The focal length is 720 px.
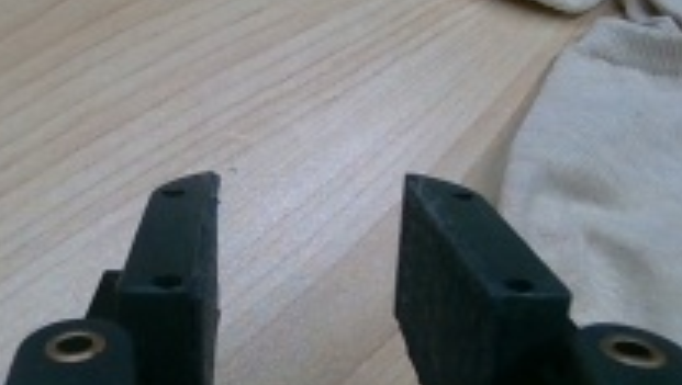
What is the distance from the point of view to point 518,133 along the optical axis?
0.637ft

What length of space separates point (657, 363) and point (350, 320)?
9.0 cm

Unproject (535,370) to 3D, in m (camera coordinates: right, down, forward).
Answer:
(0.020, 0.019, 0.078)

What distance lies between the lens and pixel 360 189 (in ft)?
0.59

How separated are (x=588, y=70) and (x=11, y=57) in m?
0.16

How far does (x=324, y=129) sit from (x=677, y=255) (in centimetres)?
8.9

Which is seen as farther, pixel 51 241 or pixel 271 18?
pixel 271 18

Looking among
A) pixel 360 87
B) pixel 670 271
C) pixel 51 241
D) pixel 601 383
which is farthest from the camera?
pixel 360 87

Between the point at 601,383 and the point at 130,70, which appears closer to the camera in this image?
the point at 601,383

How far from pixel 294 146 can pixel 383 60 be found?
0.138 ft

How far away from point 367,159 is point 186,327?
0.12 metres

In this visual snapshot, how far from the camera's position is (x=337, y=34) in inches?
8.24

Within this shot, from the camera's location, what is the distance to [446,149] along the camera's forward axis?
19.1cm

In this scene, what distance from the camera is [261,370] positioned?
147mm

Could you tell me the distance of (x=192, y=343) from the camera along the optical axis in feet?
0.24

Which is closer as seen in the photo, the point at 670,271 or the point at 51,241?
the point at 51,241

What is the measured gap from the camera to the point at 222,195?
170mm

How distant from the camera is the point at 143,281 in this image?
74 millimetres

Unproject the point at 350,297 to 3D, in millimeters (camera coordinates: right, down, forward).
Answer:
(2, 23, 161)

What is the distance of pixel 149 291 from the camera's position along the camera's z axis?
7.2cm

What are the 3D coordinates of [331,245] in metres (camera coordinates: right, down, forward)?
(-0.003, 0.012, 0.168)

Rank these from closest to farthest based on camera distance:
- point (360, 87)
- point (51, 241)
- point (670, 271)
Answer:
1. point (51, 241)
2. point (670, 271)
3. point (360, 87)
